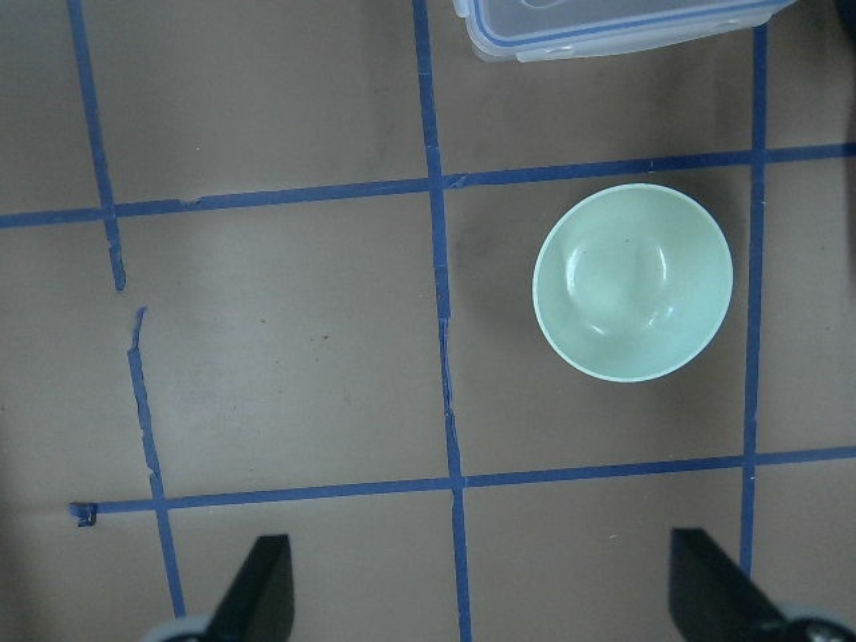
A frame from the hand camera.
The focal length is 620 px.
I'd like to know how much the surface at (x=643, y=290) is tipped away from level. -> 14°
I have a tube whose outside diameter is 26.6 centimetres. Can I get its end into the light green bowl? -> No
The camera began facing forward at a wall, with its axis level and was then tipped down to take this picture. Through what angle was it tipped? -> 78°
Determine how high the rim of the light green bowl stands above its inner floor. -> 5.0 centimetres
